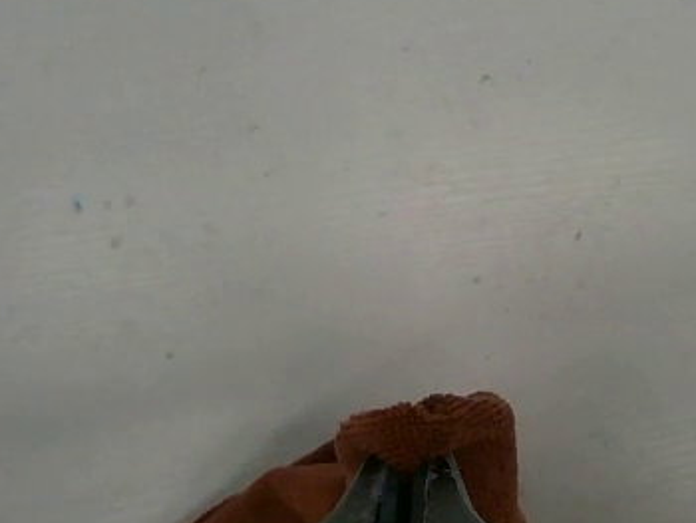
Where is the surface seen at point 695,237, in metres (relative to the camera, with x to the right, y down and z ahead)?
(0.139, -0.010, 0.298)

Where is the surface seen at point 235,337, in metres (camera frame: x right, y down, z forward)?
(-0.041, 0.029, 0.297)

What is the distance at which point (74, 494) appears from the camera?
0.30 metres

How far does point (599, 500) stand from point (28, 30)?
0.910 ft

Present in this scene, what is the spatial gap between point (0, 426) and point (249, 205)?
0.12 metres

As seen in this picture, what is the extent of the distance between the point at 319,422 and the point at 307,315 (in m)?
0.04

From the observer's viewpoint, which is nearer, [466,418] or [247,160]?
[466,418]

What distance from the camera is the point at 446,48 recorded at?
0.30 meters

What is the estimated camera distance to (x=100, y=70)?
30.2 centimetres

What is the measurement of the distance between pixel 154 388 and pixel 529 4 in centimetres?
20.4

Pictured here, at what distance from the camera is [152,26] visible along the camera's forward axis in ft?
0.99

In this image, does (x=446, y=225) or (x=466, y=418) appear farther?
(x=446, y=225)

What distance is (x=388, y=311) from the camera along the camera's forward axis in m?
0.30

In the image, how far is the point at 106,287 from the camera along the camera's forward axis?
299mm

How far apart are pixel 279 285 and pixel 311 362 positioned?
3.2 centimetres

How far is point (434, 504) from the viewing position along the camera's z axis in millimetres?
106

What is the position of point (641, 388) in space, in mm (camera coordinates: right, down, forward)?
(117, 51, 296)

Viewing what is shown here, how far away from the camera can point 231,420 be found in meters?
0.30

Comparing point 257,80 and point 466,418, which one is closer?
point 466,418

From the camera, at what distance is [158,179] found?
11.81 inches

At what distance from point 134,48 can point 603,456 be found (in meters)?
0.24
